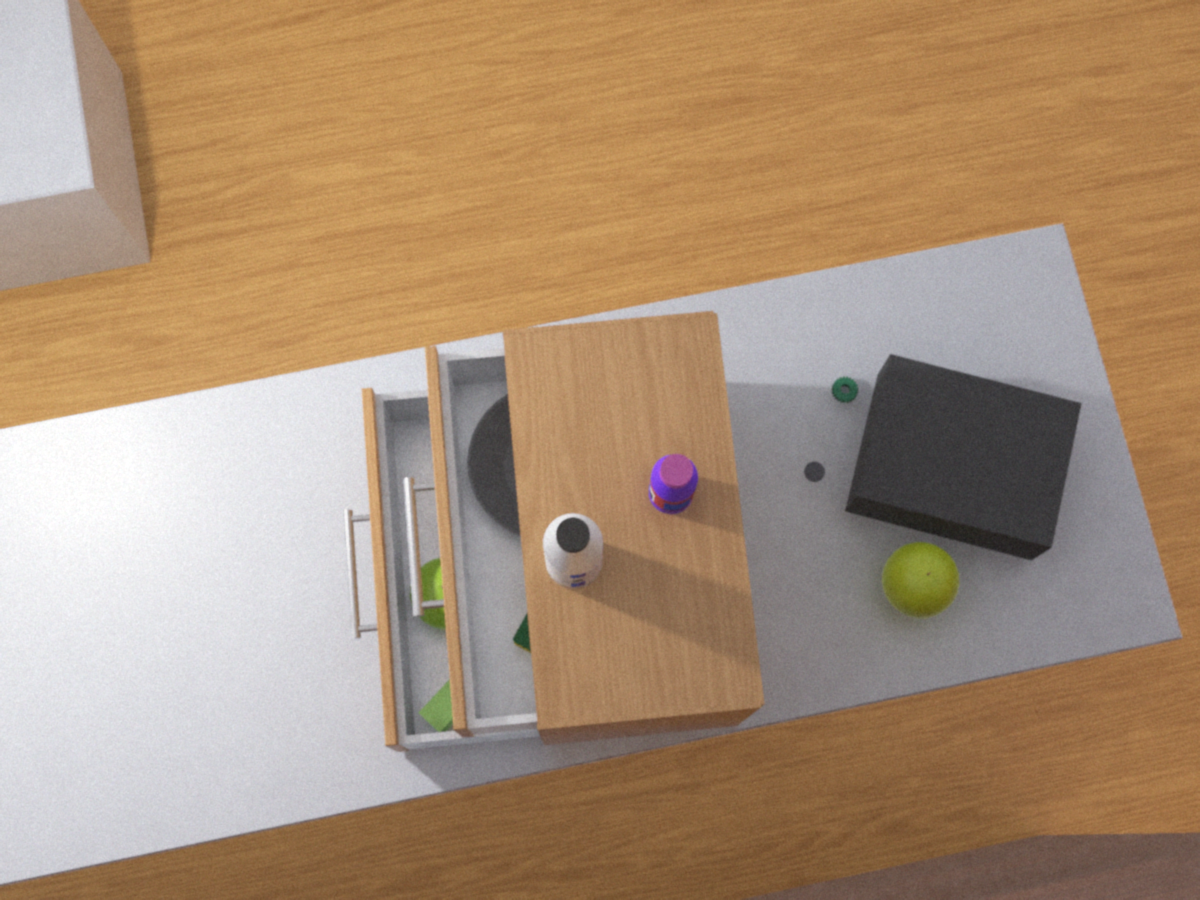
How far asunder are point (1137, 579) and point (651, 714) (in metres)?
0.636

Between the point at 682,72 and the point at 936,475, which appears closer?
the point at 936,475

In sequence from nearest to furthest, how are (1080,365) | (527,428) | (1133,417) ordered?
(527,428) < (1080,365) < (1133,417)

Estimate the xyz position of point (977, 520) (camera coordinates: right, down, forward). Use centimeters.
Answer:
(40.7, 7.6, 177.0)

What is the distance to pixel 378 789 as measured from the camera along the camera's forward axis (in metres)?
1.782

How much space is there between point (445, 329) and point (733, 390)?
999mm

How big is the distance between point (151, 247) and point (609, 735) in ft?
4.860

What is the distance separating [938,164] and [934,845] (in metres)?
1.157

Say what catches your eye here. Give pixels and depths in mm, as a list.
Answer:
- bottle (573, 551): 1440 mm

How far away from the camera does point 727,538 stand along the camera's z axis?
158.9cm

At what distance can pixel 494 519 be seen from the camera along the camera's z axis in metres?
1.692

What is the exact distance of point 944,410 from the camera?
1.799 m

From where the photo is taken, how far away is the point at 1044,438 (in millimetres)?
1792

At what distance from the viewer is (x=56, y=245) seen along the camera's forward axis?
266.2 centimetres

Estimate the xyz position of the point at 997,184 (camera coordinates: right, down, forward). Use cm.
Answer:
(69.2, -46.2, 285.7)

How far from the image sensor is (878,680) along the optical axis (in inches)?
71.40

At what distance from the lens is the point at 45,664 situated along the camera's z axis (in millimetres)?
1810

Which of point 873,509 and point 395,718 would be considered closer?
point 395,718
